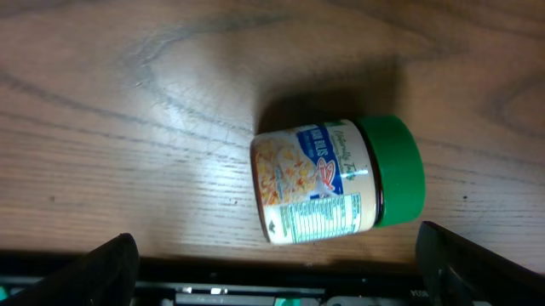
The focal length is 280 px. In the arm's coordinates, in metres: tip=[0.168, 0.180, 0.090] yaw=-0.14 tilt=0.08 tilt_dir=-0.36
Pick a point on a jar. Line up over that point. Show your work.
Jar: pixel (337, 170)
Where the gripper would land: (263, 183)
Offset right in the image: about 0.036 m
Offset up in the image: about 0.006 m
Image right, in the arm's axes = (cos(yaw), sin(yaw)) = (cos(-0.14), sin(-0.14)) = (0.990, -0.140)
Image up, in the arm's axes = (-sin(yaw), cos(yaw)) = (0.140, 0.990)
Move = offset right * image right + offset up * image up = 0.036 * (0.990, -0.140) + 0.006 * (0.140, 0.990) = (0.036, 0.001) m
New position = tip + move = (0.168, 0.180) + (0.036, 0.001) = (0.204, 0.181) m
Length of the move = sqrt(0.036^2 + 0.001^2) = 0.036 m
Lined up already (within 0.02 m)? 0.036 >= 0.02, so no
